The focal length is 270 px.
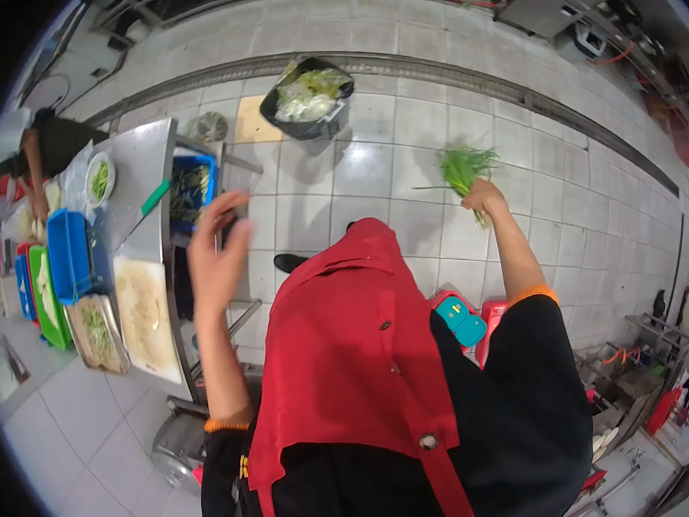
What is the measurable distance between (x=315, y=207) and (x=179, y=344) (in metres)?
0.97

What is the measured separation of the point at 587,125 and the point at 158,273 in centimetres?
255.9

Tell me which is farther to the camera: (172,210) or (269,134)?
(269,134)

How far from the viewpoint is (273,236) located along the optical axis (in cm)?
142.1

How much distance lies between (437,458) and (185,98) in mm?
2024

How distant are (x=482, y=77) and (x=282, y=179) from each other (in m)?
1.40

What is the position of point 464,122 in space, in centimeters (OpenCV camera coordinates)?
(65.5, -78.8, 125.3)

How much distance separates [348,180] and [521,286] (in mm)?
1118

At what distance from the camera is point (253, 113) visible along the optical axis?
4.327 feet

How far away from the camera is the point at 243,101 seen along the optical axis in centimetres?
129.2

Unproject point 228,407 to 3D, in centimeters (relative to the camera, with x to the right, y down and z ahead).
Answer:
(-17.9, 21.5, 32.1)

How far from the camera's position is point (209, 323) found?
0.29 m

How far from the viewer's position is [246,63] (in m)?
1.25

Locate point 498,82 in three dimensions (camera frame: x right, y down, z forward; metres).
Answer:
(0.946, -1.169, 1.216)

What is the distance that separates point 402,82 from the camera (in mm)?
1263

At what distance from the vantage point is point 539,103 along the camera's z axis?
3.927 ft

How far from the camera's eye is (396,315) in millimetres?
303

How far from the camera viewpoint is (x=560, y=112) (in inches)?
46.19

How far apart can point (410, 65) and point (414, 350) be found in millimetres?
1631

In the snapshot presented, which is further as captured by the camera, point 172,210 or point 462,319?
point 462,319
